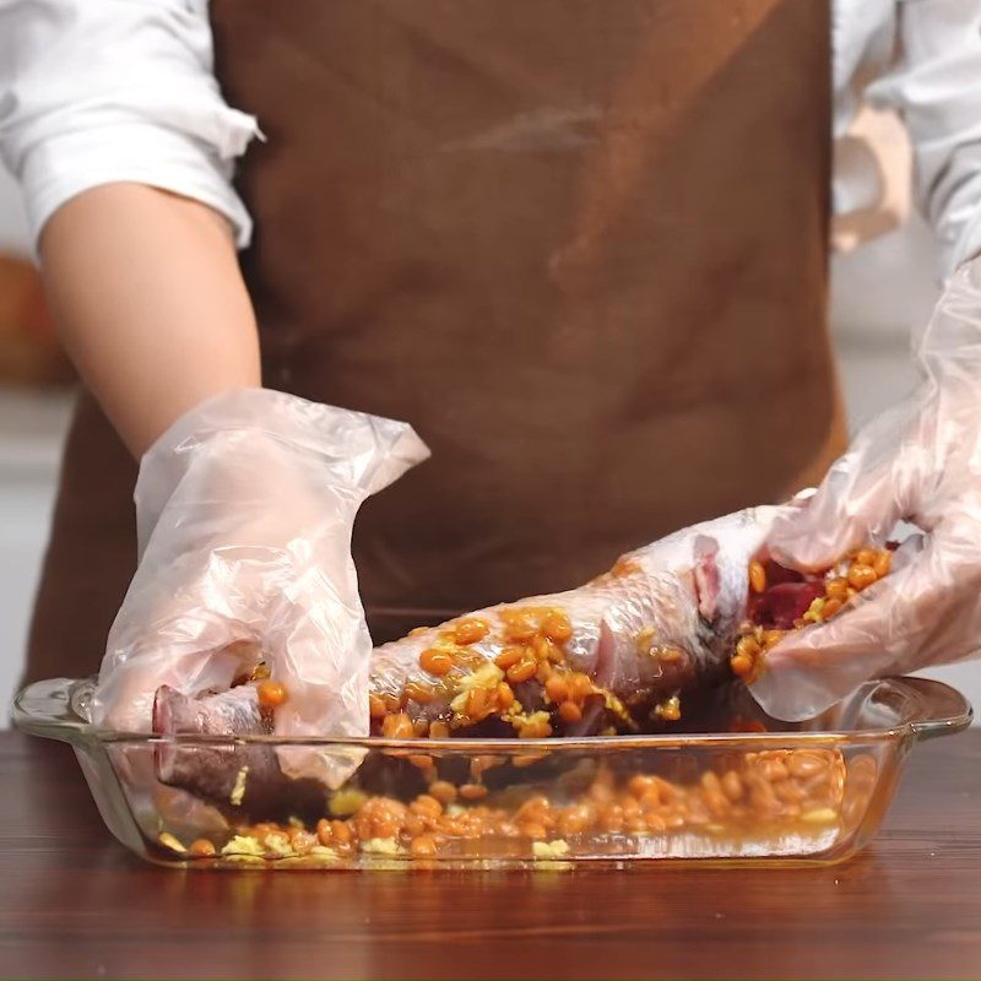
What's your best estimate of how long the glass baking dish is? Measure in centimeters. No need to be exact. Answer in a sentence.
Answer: At full length, the glass baking dish measures close to 34cm.
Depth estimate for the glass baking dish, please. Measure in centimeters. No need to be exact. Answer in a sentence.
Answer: In camera coordinates, the glass baking dish has a depth of 92cm.
